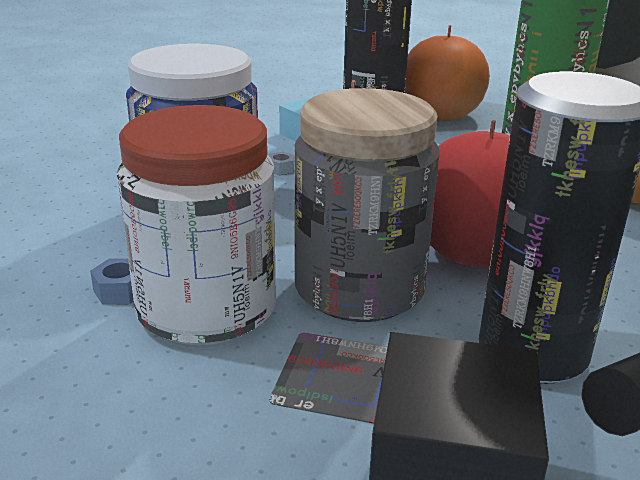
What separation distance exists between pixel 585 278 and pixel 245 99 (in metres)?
0.219

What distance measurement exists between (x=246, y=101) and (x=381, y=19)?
0.191 meters

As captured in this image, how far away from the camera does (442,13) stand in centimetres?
104.6

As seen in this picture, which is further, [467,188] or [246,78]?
[246,78]

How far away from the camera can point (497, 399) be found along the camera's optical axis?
0.242 meters

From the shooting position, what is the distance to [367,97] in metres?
0.360

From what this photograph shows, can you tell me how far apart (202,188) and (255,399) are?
9.7 cm

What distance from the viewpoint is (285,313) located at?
14.87 inches

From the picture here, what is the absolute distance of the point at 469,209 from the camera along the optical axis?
1.245ft

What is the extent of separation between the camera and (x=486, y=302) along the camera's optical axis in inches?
13.26

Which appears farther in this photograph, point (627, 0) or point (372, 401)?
point (627, 0)

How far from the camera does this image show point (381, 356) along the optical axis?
34.6 centimetres

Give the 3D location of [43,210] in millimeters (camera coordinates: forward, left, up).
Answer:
(477, 184, 20)

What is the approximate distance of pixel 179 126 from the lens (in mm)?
330

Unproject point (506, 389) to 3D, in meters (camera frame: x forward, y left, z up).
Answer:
(0.246, -0.064, -0.051)

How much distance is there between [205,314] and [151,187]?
6.6 cm

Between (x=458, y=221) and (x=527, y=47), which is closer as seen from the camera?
(x=458, y=221)
